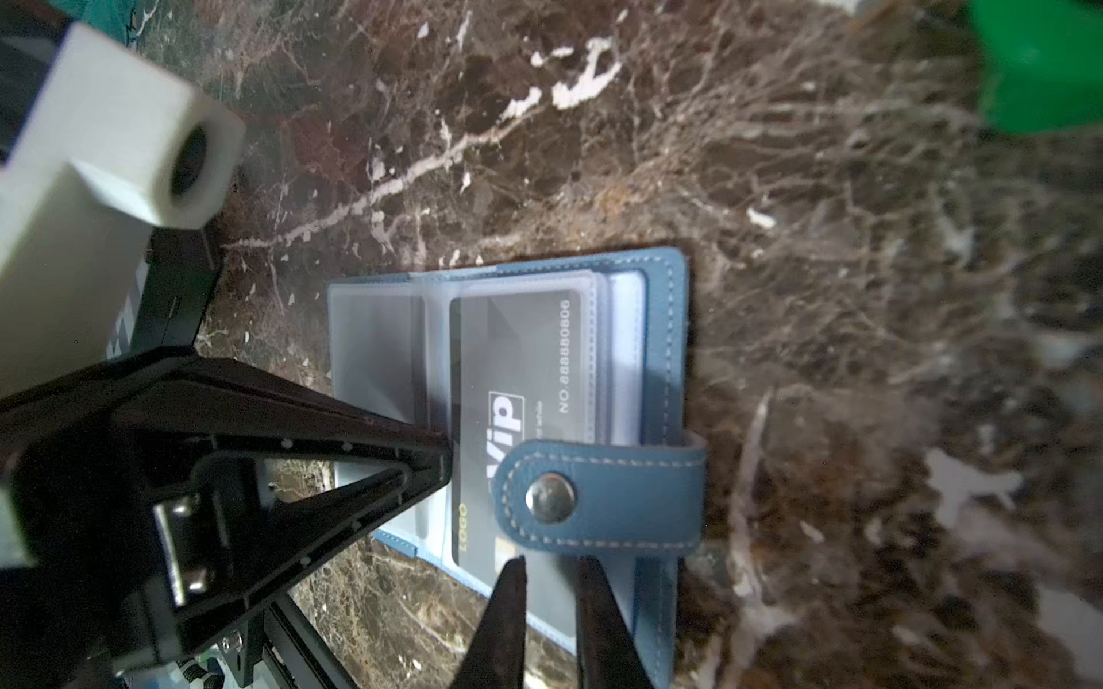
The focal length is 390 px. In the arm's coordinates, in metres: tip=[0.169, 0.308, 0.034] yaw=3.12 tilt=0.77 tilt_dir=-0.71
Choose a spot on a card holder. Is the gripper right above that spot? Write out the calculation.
Card holder: pixel (633, 472)
Going straight down, the gripper lands at: (588, 544)
Offset right in the image: about 0.024 m
Offset up in the image: about 0.030 m
Image right, in the arm's axes = (cos(yaw), sin(yaw)) = (cos(3.12), sin(3.12)) = (-1.000, 0.022)
Image up, in the arm's axes = (-sin(yaw), cos(yaw)) = (-0.022, -1.000)
Move = offset right * image right + offset up * image up = 0.024 * (-1.000, 0.022) + 0.030 * (-0.022, -1.000) = (-0.025, -0.029) m
New position = tip + move = (0.169, 0.308) + (-0.025, -0.029) = (0.144, 0.279) m
Distance to move = sqrt((-0.025)^2 + (-0.029)^2) = 0.038 m
Lined up (within 0.02 m)? 0.038 >= 0.02, so no
